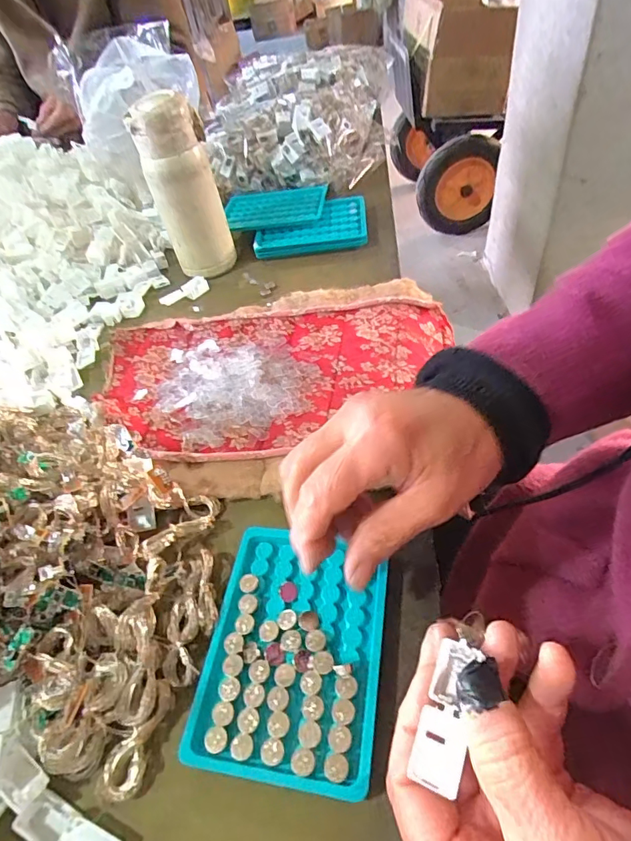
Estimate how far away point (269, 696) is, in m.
0.26
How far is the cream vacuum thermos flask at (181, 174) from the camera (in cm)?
51.2
